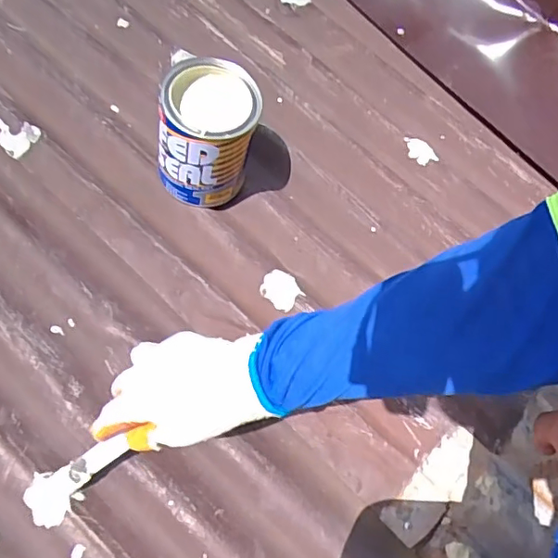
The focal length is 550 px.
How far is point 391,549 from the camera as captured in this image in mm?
565

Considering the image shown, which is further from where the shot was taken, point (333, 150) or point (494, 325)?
point (333, 150)

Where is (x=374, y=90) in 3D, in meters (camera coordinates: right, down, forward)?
(0.141, -0.276, 0.804)

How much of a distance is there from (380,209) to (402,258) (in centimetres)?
7.2

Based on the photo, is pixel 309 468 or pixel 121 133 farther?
pixel 121 133

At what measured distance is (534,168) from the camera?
0.800 metres

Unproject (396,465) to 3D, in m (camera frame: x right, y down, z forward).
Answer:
(0.125, 0.199, 0.584)

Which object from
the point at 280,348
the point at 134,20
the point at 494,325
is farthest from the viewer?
the point at 134,20

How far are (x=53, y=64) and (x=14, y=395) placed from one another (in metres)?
0.412

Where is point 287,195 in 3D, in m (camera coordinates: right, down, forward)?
(0.011, -0.107, 0.697)

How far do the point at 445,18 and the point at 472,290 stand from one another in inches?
30.48

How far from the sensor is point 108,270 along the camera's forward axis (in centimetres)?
62.4

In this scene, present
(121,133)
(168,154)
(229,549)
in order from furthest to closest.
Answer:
(121,133), (168,154), (229,549)

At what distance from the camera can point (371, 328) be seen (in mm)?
350

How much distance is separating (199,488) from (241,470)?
46 mm

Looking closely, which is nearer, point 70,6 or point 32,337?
point 32,337

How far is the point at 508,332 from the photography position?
30.9 centimetres

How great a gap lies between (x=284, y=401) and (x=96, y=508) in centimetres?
26.6

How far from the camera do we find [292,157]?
27.97 inches

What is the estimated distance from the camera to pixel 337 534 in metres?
0.562

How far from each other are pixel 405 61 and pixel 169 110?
441 millimetres

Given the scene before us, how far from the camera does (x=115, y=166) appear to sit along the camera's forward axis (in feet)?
2.167

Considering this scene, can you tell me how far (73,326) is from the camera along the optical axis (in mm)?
598
